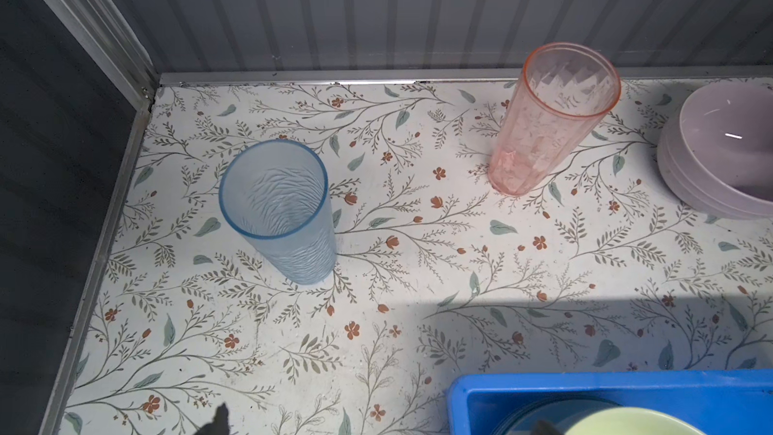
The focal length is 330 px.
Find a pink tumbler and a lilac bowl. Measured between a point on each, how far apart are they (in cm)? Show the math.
Pink tumbler: pixel (566, 93), depth ≈ 33.0 cm
Lilac bowl: pixel (741, 144), depth ≈ 43.0 cm
Gap in the image plane ≈ 28.9 cm
Depth gap = 43.0 - 33.0 = 10.0 cm
Total distance = √(gap in the image plane² + depth gap²) = √(28.9² + 10.0²) = 30.6 cm
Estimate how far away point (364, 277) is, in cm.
37.0
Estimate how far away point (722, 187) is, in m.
0.333
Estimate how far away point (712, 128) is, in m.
0.436
